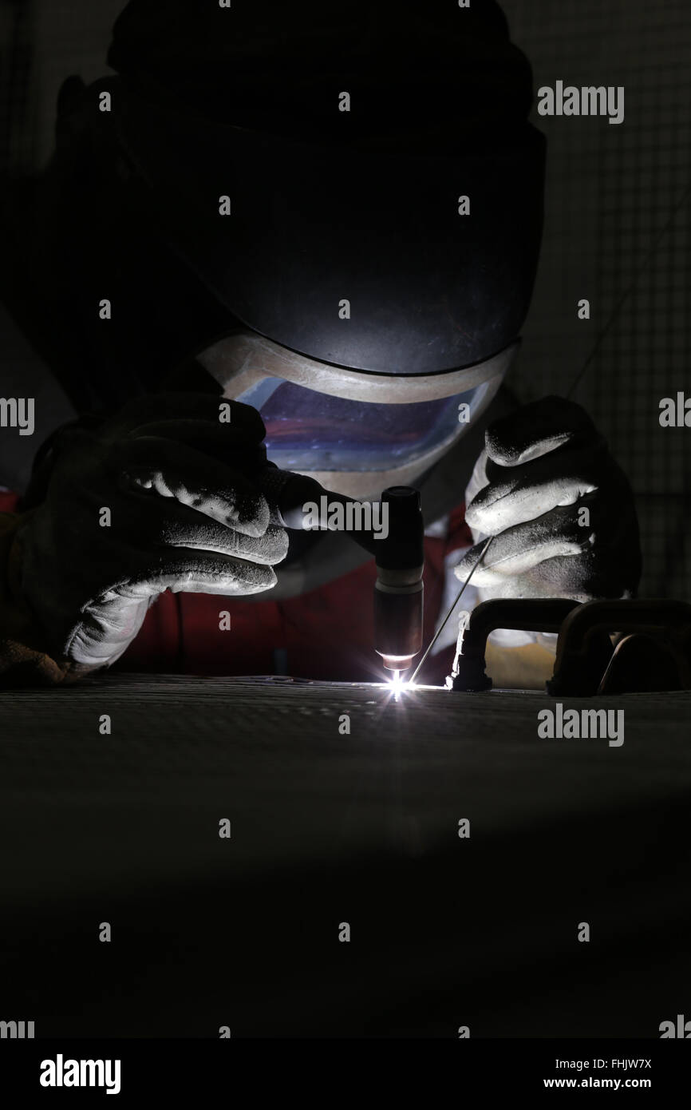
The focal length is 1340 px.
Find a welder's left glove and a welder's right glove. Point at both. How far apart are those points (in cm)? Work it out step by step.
Welder's left glove: at (550, 509), depth ≈ 77.0 cm
Welder's right glove: at (145, 521), depth ≈ 67.4 cm
Difference in the image plane ≈ 21.9 cm
Depth difference = 77.0 − 67.4 = 9.6 cm
Distance = √(difference in the image plane² + depth difference²) = √(21.9² + 9.6²) = 23.9 cm
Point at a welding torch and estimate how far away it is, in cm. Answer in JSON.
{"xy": [384, 549], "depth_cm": 65.8}
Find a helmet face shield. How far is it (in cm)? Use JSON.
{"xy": [353, 410], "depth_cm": 81.3}
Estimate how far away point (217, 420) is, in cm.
69.3
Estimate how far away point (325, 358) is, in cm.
72.4
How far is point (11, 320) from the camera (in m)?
0.898
